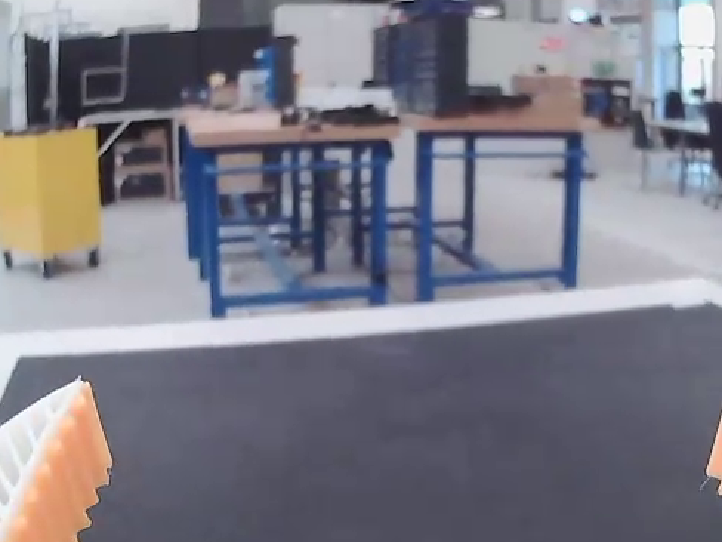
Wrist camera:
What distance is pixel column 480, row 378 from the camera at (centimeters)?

89.5 centimeters

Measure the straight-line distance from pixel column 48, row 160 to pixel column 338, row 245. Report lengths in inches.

72.7 inches

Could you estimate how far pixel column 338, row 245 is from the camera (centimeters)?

488.2 centimeters

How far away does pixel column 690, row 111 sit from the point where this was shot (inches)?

293.8 inches

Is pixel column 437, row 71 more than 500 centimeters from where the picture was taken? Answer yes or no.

no

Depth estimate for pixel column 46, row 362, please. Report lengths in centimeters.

94.0 centimeters

